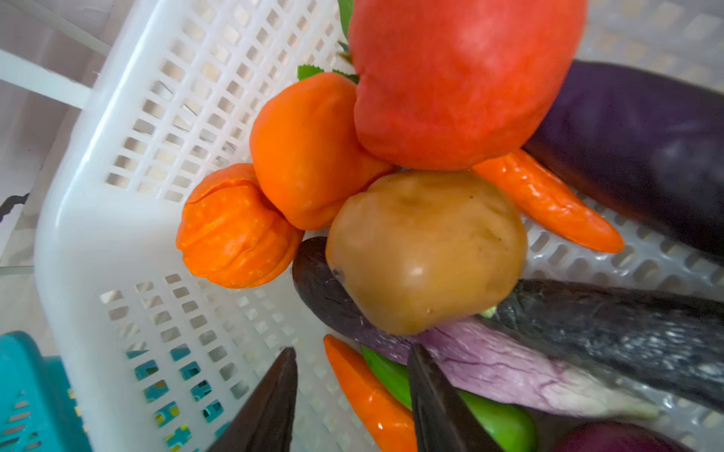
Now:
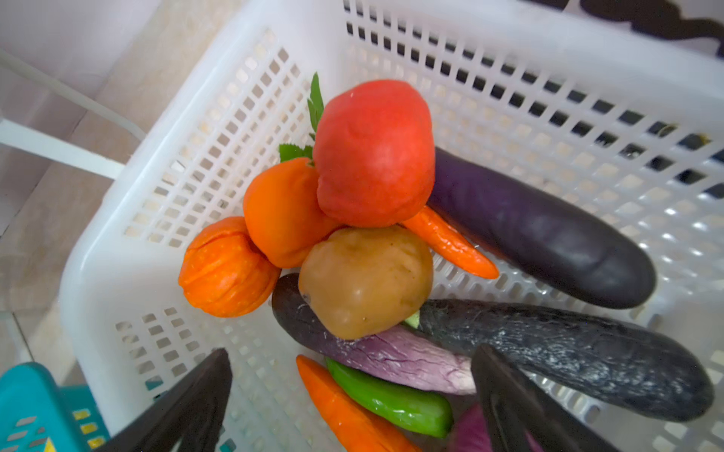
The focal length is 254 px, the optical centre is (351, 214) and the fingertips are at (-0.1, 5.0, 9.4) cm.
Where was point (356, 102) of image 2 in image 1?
out of view
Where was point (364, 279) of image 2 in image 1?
[429, 251]
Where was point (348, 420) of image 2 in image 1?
[391, 425]
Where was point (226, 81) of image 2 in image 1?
out of view
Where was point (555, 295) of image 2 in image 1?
[717, 279]
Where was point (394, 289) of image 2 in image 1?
[478, 266]
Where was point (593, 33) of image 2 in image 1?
out of view
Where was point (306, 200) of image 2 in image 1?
[335, 132]
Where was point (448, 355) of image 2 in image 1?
[540, 360]
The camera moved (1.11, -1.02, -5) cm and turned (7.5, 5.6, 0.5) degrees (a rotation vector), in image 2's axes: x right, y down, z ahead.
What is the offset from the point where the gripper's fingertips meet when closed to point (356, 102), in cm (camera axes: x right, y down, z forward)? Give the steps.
Same point in image 1: out of view, so can't triangulate
Depth: about 11.8 cm
Right of the camera: about 0.2 cm
Down from the camera: about -4.9 cm
From the fingertips = (right, down, depth) - fingertips = (0.2, -4.9, 11.8) - (-0.1, 5.0, 9.4) = (0.3, -9.9, 2.4) cm
If I closed now, would that point be between the fingertips? no
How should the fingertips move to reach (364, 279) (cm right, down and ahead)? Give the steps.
Same point in image 1: (429, 251)
Lens distortion: small
Without the rotation = (429, 251) rotated by (-7.5, -5.6, -0.5) degrees = (405, 284)
Disparity in x = 405 - 364 = 41 px
Pixels from centre = 405 - 351 = 54 px
Depth = (focal length * move right - pixels from centre * move ahead) / disparity = (254 * 1.11 - 54 * (-5)) / 41 = (281.94 - (-270)) / 41 = 551.94 / 41 = 13.5 cm
Right of the camera: about 0.7 cm
Down from the camera: about 3.3 cm
From the fingertips = (right, down, depth) - fingertips = (0.7, 3.3, 13.5) - (-0.1, 5.0, 9.4) = (0.8, -1.7, 4.1) cm
If I closed now, would that point be between the fingertips? no
